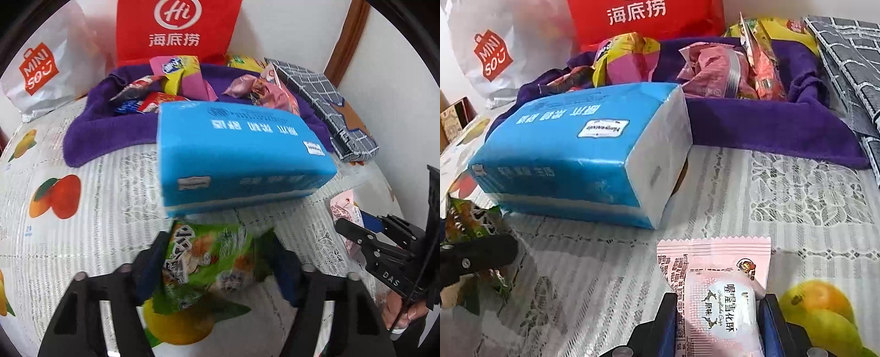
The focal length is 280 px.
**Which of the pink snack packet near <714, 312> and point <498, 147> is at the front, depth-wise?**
The pink snack packet near <714, 312>.

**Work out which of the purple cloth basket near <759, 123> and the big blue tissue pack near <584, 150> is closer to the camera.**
The big blue tissue pack.

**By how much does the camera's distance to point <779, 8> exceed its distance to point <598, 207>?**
22.2 cm.

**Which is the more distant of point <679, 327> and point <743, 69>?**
Point <743, 69>.

